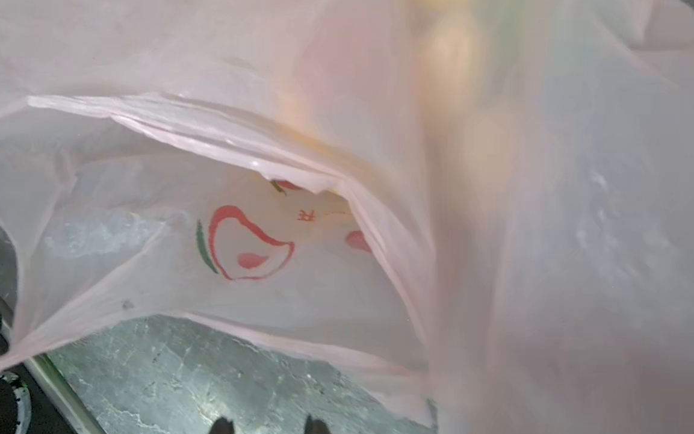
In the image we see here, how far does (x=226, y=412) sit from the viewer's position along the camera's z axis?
288 millimetres

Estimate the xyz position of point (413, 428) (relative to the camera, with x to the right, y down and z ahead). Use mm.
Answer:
(39, 125, 272)

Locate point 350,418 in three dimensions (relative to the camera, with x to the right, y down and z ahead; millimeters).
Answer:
(0, 125, 277)

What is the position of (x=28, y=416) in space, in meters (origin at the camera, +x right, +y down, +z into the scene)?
(-0.260, 0.155, 0.293)

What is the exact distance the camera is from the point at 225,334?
301mm

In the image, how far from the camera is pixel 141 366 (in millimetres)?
304

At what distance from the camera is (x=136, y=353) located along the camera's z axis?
307 millimetres

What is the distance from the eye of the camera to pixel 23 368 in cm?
31.6

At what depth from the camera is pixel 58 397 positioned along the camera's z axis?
0.306 m

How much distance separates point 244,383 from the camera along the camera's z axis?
0.955 ft

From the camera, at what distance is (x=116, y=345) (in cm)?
31.1

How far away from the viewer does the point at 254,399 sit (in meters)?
0.287
